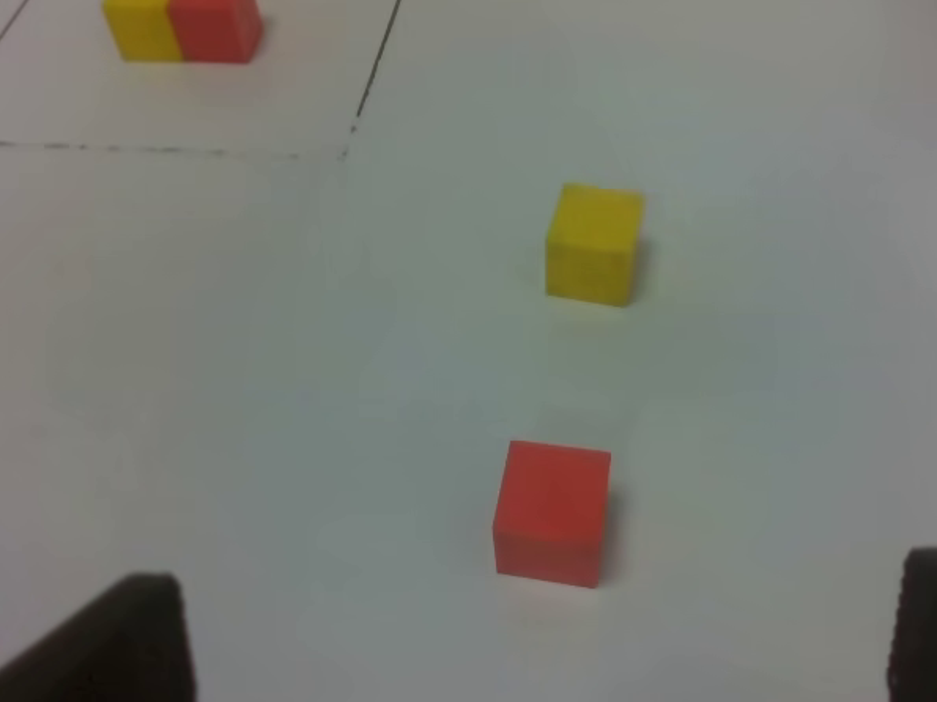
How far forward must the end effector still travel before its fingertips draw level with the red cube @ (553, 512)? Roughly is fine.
0.21 m
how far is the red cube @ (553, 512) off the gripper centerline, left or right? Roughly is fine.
0.02 m to the right
